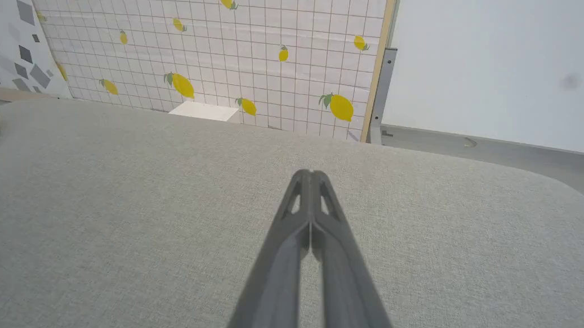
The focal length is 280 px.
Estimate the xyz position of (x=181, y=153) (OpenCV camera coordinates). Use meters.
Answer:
(-0.151, -0.014, 0.381)

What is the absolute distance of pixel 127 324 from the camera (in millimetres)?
206

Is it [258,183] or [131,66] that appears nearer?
[258,183]

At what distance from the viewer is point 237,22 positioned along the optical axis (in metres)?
0.85

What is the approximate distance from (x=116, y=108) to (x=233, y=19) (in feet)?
1.65

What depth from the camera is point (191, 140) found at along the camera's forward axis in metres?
0.41

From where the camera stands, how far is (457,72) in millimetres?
932

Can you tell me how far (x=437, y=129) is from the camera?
1068 mm

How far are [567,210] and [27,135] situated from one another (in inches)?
29.98

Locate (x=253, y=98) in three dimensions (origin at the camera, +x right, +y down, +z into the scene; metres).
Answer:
(-0.137, -0.235, 0.988)

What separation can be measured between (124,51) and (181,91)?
24.7cm

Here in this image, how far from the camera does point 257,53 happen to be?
88.8cm

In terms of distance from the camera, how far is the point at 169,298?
222 millimetres

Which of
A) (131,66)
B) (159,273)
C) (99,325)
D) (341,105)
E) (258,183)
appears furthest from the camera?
(131,66)

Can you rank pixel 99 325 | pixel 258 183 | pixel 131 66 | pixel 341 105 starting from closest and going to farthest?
pixel 99 325 → pixel 258 183 → pixel 341 105 → pixel 131 66

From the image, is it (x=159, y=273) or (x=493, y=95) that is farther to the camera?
(x=493, y=95)

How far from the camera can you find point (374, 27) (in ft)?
2.49

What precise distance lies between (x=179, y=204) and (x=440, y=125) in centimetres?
104.4

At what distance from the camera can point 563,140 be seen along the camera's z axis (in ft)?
3.17

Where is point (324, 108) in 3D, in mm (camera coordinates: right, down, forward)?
(112, -191, 939)

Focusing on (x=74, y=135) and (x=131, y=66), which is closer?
(x=74, y=135)

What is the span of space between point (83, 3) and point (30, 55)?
1.413 feet

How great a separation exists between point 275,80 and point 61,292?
812 mm
